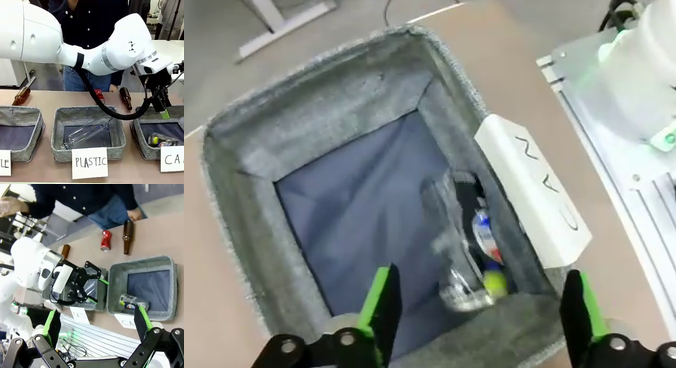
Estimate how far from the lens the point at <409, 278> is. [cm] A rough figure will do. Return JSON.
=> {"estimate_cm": 35}
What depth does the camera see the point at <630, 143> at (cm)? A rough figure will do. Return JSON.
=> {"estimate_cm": 39}
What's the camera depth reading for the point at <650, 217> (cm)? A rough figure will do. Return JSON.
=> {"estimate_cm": 38}
